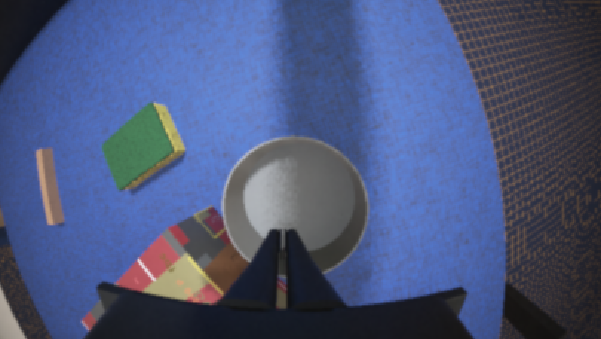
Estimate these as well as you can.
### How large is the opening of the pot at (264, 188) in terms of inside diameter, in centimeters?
11.7 cm.

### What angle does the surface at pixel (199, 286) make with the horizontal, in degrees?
0°.

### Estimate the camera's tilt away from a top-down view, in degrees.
7°.

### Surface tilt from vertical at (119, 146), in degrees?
90°.

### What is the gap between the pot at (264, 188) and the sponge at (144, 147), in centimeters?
7.3 cm.

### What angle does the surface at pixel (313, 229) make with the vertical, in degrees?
90°.

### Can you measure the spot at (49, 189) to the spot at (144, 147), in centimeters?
25.0 cm.

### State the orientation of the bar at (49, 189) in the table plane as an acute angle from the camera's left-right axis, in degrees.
79°.

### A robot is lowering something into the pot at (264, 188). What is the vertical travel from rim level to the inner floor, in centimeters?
4.9 cm.

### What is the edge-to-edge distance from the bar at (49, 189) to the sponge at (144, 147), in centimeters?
17.6 cm.

